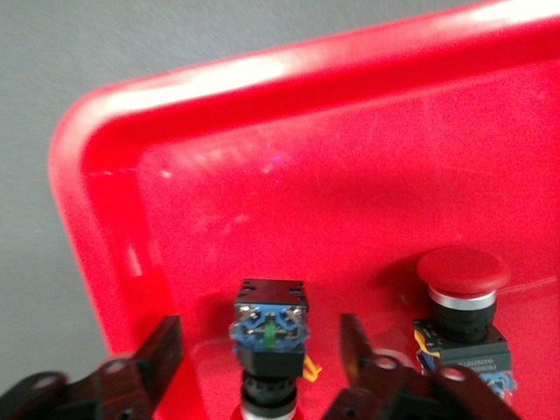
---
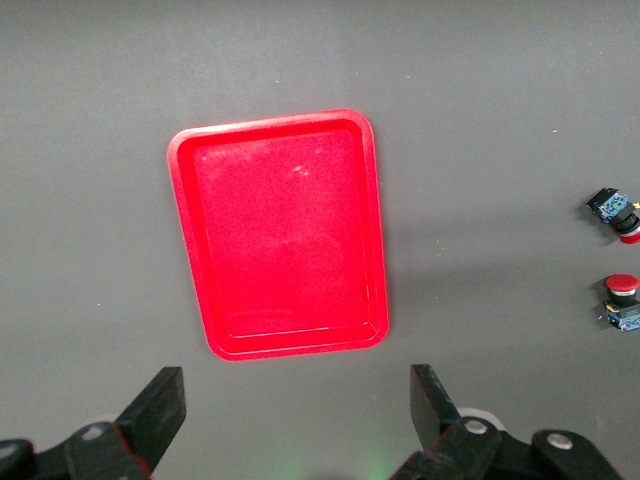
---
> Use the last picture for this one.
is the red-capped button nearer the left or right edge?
right
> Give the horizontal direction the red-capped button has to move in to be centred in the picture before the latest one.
left
